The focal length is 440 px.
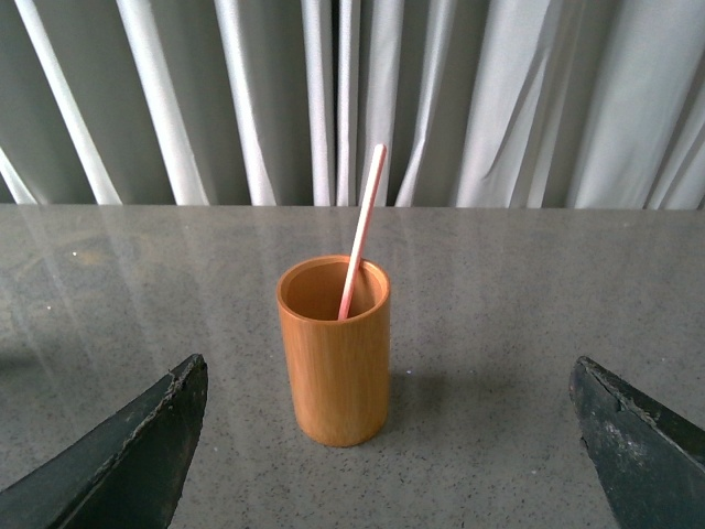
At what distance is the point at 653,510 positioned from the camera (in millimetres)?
76

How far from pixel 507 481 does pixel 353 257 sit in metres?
0.20

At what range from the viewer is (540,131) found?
2.015 feet

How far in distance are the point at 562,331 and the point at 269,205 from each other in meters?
0.47

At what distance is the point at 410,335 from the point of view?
452 millimetres

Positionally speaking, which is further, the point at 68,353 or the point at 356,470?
the point at 68,353

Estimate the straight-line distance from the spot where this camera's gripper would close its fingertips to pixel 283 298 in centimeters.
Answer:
21.5

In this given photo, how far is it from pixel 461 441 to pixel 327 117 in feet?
1.54

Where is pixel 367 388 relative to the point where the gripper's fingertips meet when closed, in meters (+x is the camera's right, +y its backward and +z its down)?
(0.003, -0.216, 0.064)

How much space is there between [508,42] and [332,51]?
225 millimetres

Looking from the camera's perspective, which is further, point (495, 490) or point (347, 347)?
point (495, 490)

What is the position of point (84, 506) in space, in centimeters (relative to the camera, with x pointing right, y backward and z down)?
(-3.7, -6.0, 3.3)

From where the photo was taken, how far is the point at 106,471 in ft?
0.21

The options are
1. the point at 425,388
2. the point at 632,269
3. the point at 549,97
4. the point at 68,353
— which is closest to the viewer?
the point at 425,388

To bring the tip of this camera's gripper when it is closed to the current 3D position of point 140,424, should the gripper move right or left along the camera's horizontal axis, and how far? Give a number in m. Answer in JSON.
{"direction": "left", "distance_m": 0.044}

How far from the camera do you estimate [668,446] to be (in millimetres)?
72

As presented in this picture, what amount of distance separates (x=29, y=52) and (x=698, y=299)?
932 mm

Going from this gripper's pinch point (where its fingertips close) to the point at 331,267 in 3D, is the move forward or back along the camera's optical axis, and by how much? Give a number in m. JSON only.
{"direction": "forward", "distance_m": 0.240}

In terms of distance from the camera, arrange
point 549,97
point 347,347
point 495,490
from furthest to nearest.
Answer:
point 549,97, point 495,490, point 347,347

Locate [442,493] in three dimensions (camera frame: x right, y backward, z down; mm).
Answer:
(64, -312, 161)

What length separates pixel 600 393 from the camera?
0.09 metres

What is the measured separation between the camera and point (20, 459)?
34.2 centimetres

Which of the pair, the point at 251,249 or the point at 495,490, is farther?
the point at 251,249

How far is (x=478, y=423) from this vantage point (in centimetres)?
36.1

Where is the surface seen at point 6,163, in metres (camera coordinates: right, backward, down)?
(-0.553, -0.694, -0.168)

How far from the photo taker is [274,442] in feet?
1.14

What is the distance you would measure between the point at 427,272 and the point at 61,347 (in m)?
0.41
